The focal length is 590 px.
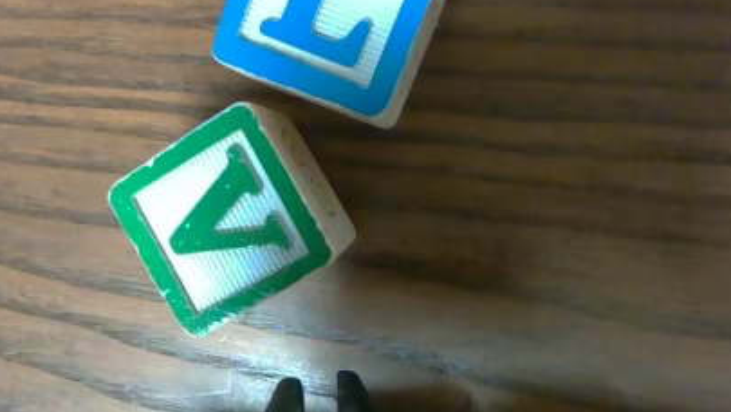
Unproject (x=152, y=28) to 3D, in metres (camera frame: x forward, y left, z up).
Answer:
(0.123, 0.046, 0.038)

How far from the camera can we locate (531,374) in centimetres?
12.0

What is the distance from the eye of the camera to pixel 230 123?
0.09m

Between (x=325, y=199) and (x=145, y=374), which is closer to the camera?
(x=325, y=199)

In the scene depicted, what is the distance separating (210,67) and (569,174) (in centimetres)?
7.6

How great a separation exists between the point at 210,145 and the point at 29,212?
0.215ft

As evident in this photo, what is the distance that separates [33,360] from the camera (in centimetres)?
13.1

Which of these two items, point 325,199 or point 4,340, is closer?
point 325,199

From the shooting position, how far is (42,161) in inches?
5.02

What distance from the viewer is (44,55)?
0.13 metres

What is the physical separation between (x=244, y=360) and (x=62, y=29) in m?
0.08

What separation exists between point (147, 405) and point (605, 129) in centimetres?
11.3

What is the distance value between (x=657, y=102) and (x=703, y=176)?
0.02 m

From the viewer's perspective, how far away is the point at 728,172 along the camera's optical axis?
11.4cm

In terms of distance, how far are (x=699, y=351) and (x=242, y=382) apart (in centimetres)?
9.1

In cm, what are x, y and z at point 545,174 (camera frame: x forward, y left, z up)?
(11.7, -3.4, 0.6)

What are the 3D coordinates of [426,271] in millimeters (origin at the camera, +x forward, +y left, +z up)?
(120, -12, -13)

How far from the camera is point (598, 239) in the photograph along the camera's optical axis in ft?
0.38

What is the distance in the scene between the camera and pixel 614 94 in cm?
11.5

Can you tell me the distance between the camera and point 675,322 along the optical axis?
0.382 feet
